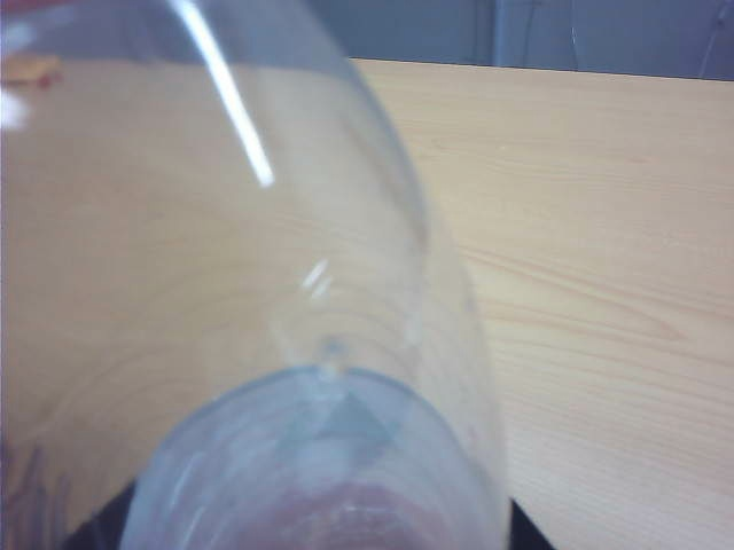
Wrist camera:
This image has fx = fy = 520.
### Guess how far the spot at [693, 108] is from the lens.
0.47 m

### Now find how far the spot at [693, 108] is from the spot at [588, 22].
1.30 m

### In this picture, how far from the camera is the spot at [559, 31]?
1.62 m

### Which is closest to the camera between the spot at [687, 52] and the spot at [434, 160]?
the spot at [434, 160]

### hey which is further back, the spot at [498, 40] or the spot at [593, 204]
the spot at [498, 40]

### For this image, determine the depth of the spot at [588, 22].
1.56 m

